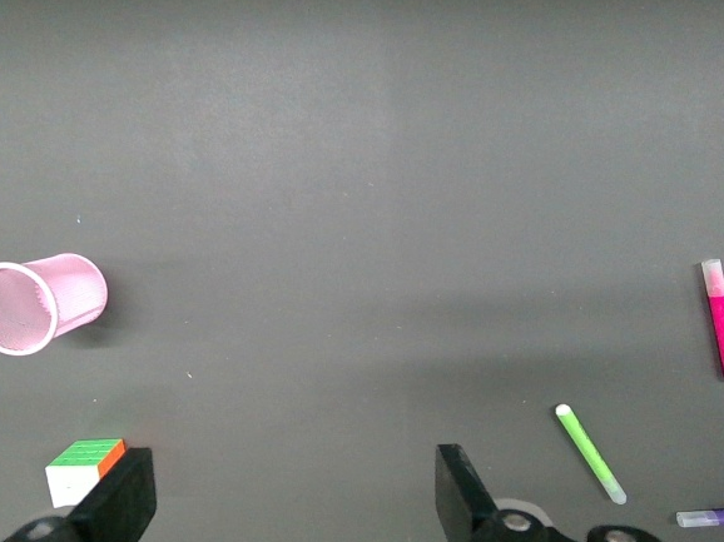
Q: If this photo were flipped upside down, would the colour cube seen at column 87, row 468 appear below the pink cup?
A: no
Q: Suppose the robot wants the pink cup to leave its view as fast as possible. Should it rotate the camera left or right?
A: right
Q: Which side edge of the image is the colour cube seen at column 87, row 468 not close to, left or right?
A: right
